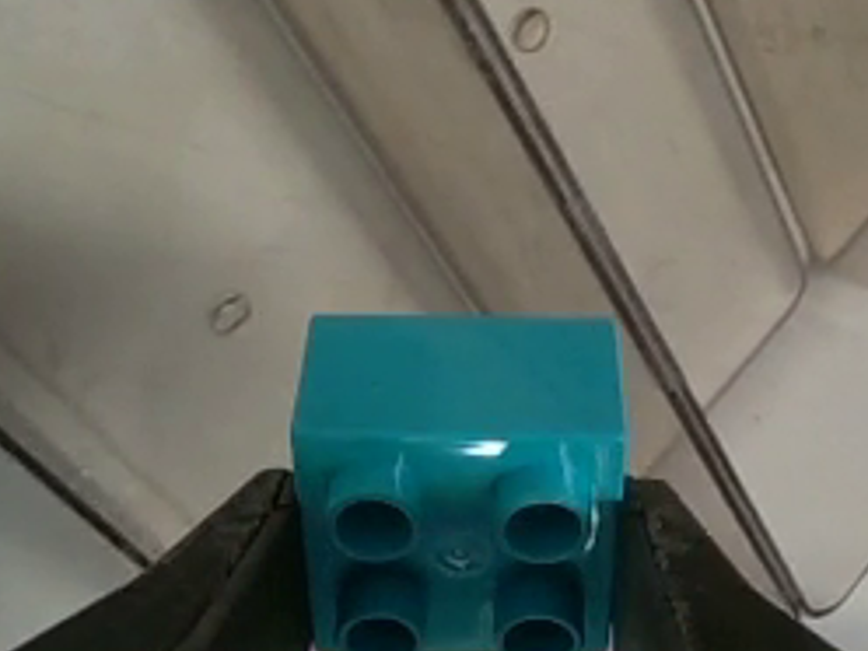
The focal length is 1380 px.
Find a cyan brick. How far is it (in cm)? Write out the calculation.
Location: (456, 442)
Edge pixels: (299, 493), (624, 493)
Size in pixels = 624 - 299 = 325 px
Real size ≈ 3.1 cm
Depth = focal length × real size / size in pixels = 1380 × 3.1 / 325 = 13.2 cm
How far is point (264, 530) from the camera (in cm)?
12.4
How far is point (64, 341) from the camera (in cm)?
22.2
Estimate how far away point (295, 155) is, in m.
0.24
